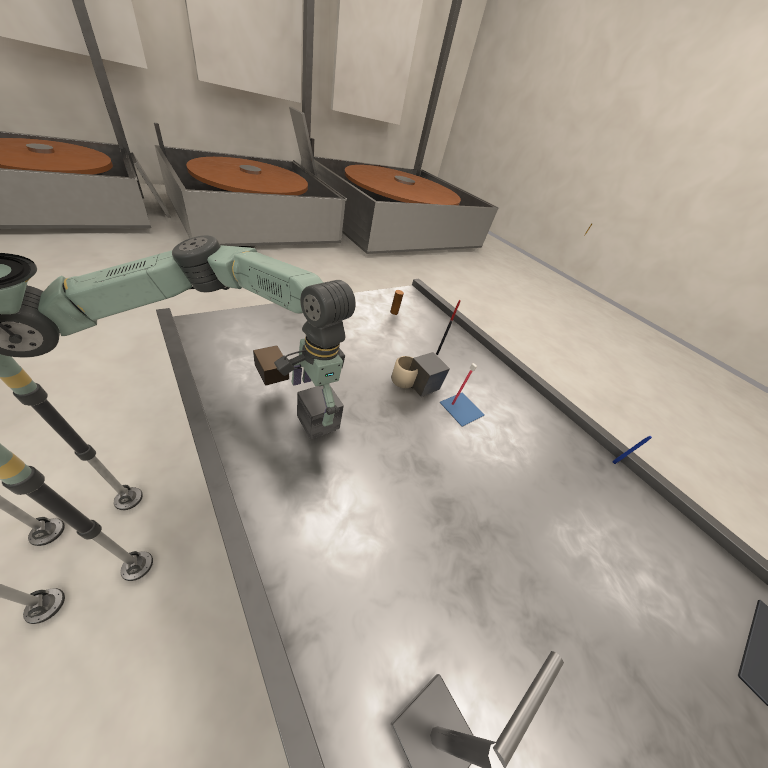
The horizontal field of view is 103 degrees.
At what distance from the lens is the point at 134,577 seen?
3.636ft

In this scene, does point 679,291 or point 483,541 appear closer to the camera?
point 483,541

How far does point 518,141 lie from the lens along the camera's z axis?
15.730 feet

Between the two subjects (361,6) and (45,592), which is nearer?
(45,592)

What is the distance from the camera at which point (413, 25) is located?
3.93m

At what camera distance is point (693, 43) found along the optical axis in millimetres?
3172

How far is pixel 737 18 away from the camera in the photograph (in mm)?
2923

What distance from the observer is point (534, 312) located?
11.484ft

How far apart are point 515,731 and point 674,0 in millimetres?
6058

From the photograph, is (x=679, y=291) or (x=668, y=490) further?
(x=679, y=291)

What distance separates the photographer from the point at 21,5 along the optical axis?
2.45 meters

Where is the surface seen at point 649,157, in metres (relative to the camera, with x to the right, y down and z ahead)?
(3.231, -2.757, 3.661)

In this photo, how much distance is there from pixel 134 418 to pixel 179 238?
7.465ft

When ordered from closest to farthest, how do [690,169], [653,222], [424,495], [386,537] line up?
1. [386,537]
2. [424,495]
3. [690,169]
4. [653,222]

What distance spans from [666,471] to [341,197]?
3.82 metres

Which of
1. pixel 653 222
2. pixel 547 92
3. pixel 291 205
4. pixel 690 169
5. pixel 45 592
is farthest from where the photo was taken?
pixel 547 92

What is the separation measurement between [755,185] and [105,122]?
691.6 centimetres

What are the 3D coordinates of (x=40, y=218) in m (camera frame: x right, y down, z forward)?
(-2.825, -1.361, 2.473)

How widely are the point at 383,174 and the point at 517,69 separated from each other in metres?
2.73

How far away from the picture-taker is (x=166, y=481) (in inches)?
54.44

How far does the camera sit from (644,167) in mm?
3719

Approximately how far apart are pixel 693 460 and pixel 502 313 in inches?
78.37

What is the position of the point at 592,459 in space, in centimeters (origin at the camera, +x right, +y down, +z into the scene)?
(59.7, 21.6, 86.2)
